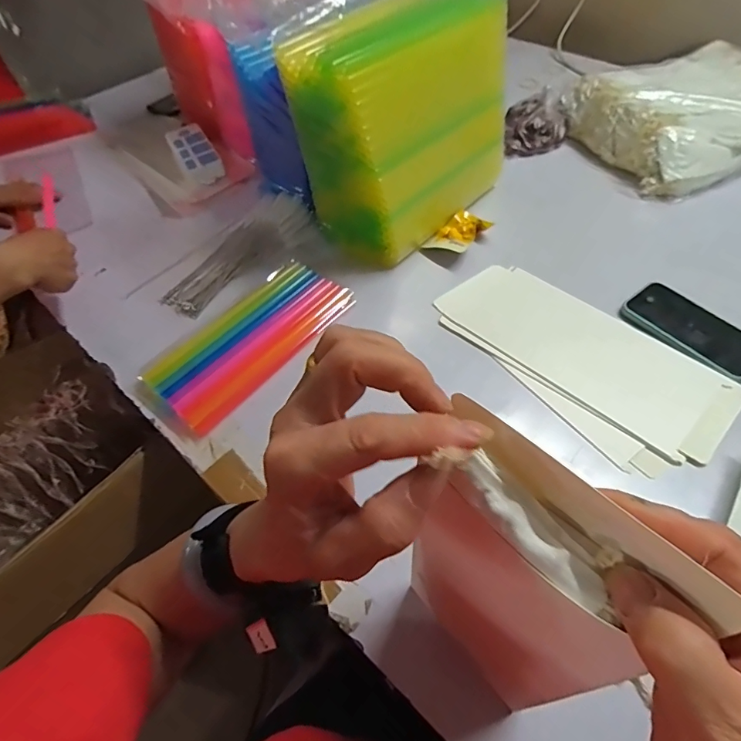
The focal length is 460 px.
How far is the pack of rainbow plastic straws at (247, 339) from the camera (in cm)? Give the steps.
Edges: (160, 414), (318, 274)
True span ≈ 27.3 cm
Apparent span = sqrt((318 - 160)^2 + (414 - 274)^2) = 211 px
Depth = focal length * true span / apparent span = 460 * 27.3 / 211 = 59.5 cm
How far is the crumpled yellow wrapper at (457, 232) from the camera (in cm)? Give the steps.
Edges: (421, 248), (493, 224)
True span ≈ 11.6 cm
Apparent span = sqrt((493 - 421)^2 + (248 - 224)^2) = 76 px
Depth = focal length * true span / apparent span = 460 * 11.6 / 76 = 70.2 cm
